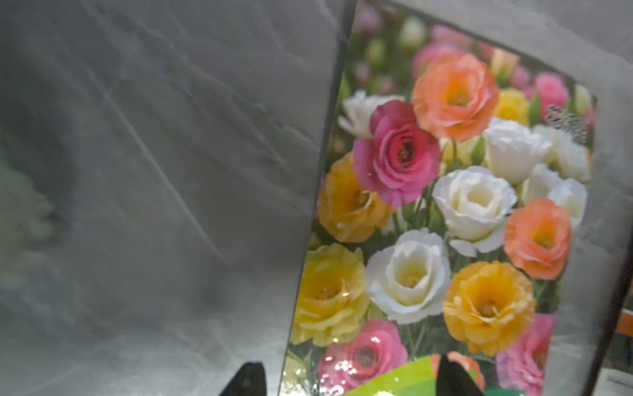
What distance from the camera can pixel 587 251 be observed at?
0.15 meters

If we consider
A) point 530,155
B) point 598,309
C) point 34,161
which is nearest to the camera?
point 34,161

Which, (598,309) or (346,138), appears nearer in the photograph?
(346,138)

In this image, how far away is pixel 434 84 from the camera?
0.12 metres

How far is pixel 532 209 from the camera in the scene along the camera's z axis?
0.438 ft

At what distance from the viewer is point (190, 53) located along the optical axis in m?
0.11

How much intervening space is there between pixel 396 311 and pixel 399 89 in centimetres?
7.7

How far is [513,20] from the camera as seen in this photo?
0.13 m

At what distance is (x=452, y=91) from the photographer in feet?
0.40

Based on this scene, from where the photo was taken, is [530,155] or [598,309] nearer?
[530,155]

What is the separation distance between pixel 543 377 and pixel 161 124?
0.18m

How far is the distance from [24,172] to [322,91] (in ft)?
0.29

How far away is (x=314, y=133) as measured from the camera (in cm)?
11.9

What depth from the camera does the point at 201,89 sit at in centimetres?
11.2

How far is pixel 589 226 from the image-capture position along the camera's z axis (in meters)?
0.14

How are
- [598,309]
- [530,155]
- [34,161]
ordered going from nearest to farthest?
[34,161] < [530,155] < [598,309]

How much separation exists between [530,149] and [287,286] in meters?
0.11

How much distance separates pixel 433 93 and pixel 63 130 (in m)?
0.12

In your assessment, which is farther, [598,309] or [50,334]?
[598,309]

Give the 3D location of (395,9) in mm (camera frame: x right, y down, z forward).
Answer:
(28, -63, 118)

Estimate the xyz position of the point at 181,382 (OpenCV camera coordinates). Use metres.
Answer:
(-0.042, 0.055, 0.120)

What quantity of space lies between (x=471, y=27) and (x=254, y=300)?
0.12 meters

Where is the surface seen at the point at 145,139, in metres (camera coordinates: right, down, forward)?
(-0.051, -0.017, 0.111)
